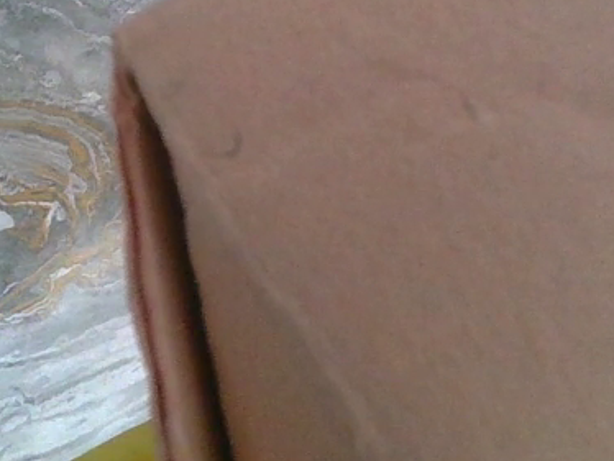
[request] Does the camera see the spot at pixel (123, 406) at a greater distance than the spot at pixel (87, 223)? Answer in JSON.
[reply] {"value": true}
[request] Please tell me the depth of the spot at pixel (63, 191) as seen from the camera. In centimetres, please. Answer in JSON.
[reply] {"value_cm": 22}
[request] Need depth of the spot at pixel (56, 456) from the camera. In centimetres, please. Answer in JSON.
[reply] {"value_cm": 25}
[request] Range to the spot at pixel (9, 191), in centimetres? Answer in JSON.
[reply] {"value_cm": 21}
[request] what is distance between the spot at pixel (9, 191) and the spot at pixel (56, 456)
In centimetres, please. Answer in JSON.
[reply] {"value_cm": 11}
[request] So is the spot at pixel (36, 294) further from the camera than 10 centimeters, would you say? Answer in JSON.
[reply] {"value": true}
